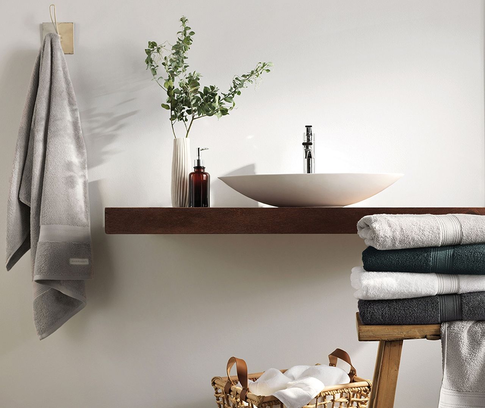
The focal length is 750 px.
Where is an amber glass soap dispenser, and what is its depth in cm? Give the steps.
Position in the image: (199, 183)
Edges: (199, 206), (200, 147)
Span in pixels = √((200 - 199)² + (206 - 147)²) = 59 px
Actual span ≈ 17.8 cm
Depth = focal length · actual span / span in pixels = 750 · 17.8 / 59 = 226.3 cm
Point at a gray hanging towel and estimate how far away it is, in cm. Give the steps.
Position in the image: (52, 193)
Edges: (47, 35), (52, 331)
Span in pixels = √((52 - 47)² + (331 - 35)²) = 296 px
Actual span ≈ 90.7 cm
Depth = focal length · actual span / span in pixels = 750 · 90.7 / 296 = 229.8 cm
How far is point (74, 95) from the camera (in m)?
2.349
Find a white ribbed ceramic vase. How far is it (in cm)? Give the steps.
Position in the image: (180, 172)
Edges: (179, 206), (182, 137)
Span in pixels = √((182 - 179)² + (206 - 137)²) = 69 px
Actual span ≈ 20.9 cm
Depth = focal length · actual span / span in pixels = 750 · 20.9 / 69 = 227.2 cm
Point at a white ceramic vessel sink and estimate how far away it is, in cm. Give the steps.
Position in the image: (312, 187)
Edges: (220, 179), (402, 176)
Span in pixels = √((402 - 220)² + (179 - 176)²) = 182 px
Actual span ≈ 51.5 cm
Depth = focal length · actual span / span in pixels = 750 · 51.5 / 182 = 212.2 cm
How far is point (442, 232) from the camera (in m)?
1.691
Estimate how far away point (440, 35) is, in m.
2.389
